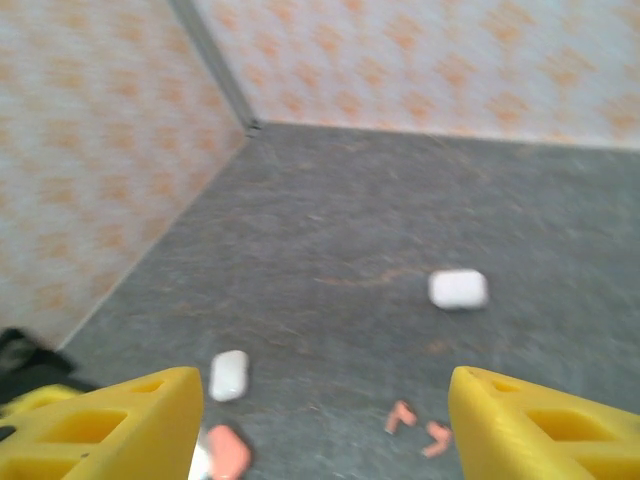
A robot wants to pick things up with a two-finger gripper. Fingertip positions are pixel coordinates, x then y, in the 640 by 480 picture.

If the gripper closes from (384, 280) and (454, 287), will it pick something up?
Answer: No

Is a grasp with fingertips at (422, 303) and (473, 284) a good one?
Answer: No

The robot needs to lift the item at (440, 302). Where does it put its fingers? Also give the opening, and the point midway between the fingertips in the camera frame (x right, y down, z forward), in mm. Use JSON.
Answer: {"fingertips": [[420, 292], [499, 295]], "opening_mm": 86, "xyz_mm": [154, 65, 447]}

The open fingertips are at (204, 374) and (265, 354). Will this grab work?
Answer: Yes

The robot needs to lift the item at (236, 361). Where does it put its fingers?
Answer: [[202, 384], [265, 370]]

